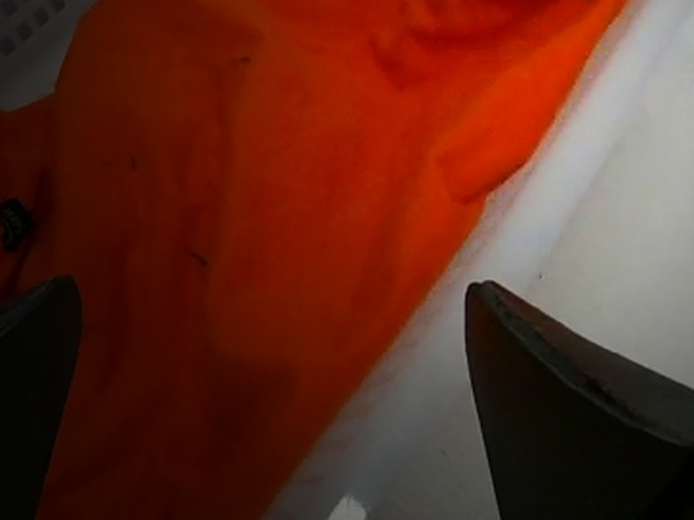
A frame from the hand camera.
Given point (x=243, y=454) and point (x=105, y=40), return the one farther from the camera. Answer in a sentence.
Point (x=105, y=40) is further.

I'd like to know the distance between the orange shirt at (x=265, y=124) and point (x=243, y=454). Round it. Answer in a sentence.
The distance is about 12 cm.

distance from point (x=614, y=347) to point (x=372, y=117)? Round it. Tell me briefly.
Somewhere around 13 cm.

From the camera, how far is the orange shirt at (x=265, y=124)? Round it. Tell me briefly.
About 27 cm from the camera.

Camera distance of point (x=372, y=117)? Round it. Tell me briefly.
29 cm or so.

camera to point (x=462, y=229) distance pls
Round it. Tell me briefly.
Maybe 22 cm.

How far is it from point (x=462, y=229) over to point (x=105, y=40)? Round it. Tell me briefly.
Estimated: 17 cm.

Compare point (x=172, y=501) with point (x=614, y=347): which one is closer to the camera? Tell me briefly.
Point (x=172, y=501).

